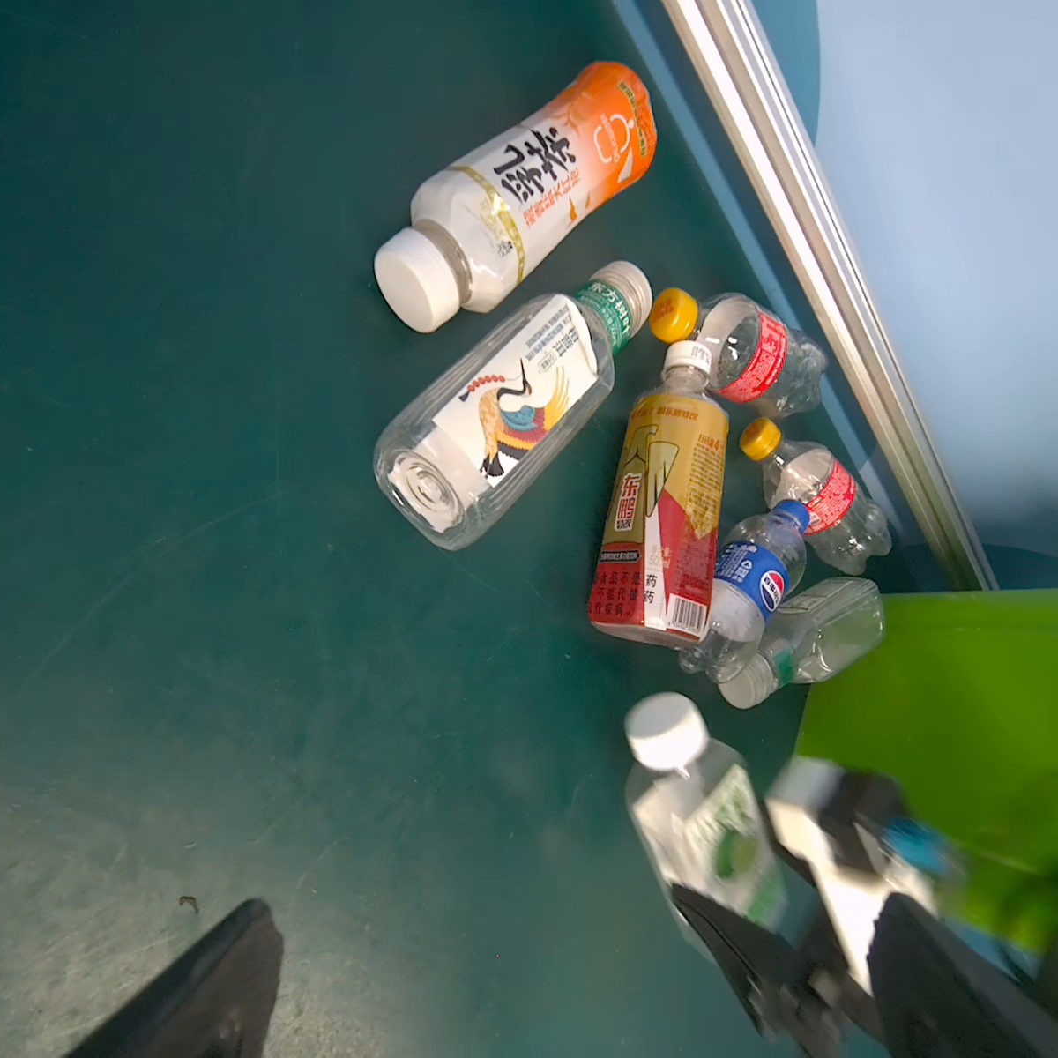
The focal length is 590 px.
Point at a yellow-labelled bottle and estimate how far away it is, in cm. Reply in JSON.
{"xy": [652, 582], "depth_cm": 33.3}
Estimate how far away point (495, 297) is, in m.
0.30
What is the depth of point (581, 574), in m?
0.38
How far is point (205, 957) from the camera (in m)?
0.08
